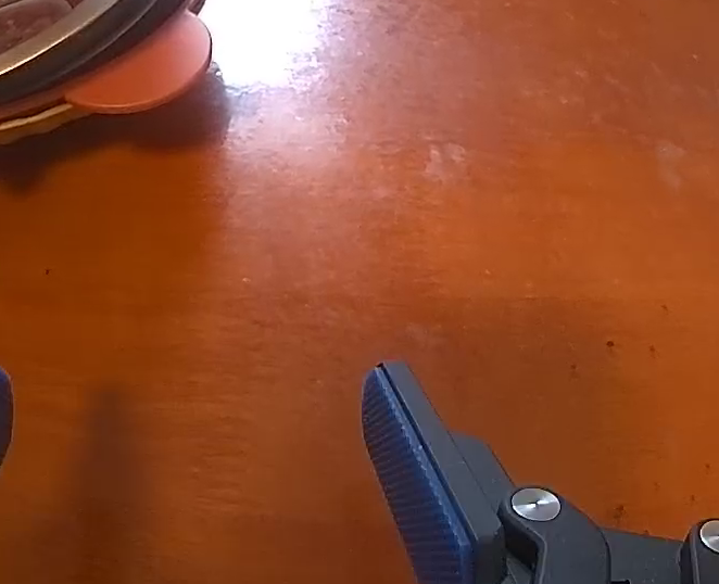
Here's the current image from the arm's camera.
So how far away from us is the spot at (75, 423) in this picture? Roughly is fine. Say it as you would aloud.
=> one hundred fifty-one millimetres
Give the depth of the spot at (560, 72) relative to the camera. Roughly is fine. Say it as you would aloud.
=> two hundred thirty-three millimetres
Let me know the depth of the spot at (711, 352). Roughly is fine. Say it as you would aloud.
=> one hundred seventy-three millimetres
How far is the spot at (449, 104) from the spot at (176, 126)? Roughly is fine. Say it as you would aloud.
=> ninety-two millimetres
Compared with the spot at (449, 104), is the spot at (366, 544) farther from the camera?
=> no
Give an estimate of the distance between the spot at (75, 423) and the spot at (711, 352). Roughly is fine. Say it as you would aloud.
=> one hundred seventy-one millimetres
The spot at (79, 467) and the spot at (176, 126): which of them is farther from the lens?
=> the spot at (176, 126)
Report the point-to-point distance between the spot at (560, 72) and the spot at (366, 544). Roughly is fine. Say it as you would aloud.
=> one hundred seventy-eight millimetres
